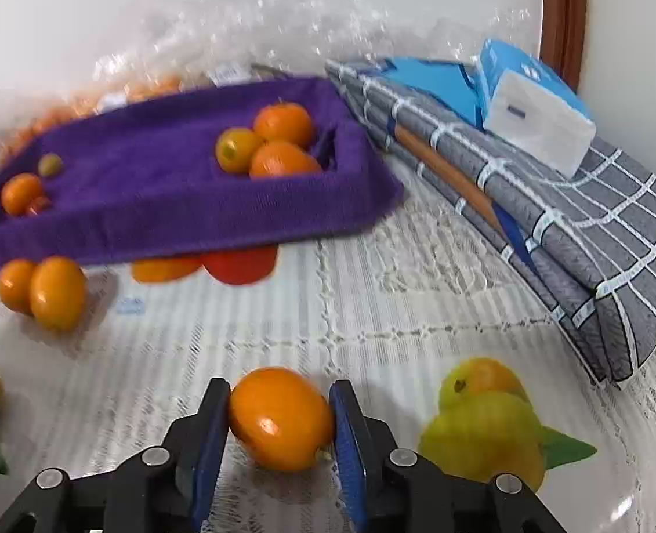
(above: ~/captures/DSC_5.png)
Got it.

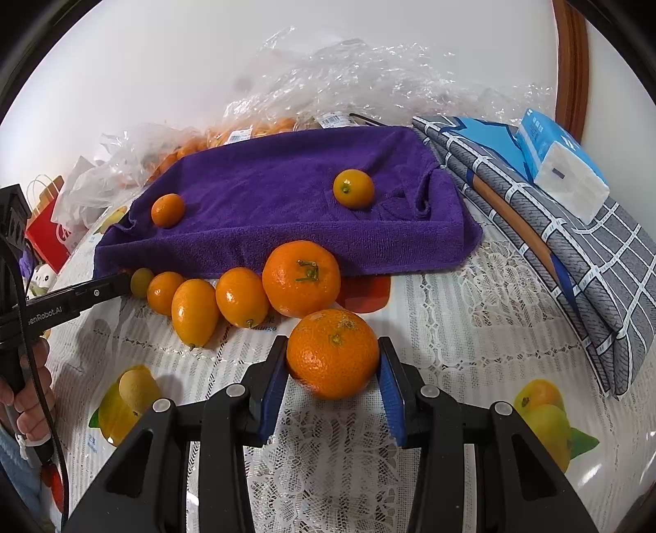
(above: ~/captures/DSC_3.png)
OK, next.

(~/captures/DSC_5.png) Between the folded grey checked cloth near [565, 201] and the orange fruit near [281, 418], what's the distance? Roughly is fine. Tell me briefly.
Roughly 22 cm.
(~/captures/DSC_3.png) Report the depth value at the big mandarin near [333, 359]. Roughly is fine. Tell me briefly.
I'd say 10 cm.
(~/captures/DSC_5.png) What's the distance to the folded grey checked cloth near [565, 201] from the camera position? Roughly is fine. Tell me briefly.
The folded grey checked cloth near [565, 201] sits about 19 cm away.
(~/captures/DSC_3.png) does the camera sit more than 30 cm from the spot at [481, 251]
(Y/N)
N
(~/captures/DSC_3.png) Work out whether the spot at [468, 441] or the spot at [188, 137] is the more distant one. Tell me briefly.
The spot at [188, 137] is deeper.
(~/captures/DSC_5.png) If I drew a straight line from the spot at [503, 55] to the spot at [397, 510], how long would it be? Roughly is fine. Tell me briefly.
My estimate is 32 cm.
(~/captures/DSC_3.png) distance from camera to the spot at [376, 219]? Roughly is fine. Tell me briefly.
I'd estimate 19 cm.
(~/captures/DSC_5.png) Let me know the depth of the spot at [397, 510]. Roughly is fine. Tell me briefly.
It's 6 cm away.
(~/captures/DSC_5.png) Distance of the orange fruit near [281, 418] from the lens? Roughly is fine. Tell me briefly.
The orange fruit near [281, 418] sits about 9 cm away.
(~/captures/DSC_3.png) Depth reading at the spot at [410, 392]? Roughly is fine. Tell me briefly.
It's about 8 cm away.
